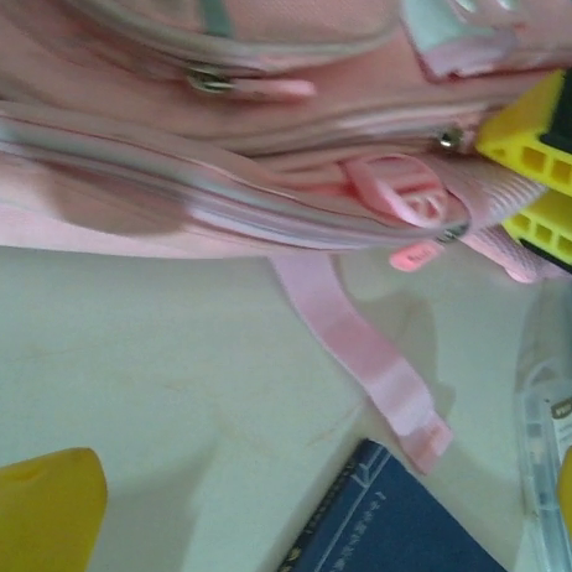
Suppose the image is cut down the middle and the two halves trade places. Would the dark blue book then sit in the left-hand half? yes
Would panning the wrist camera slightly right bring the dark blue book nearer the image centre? yes
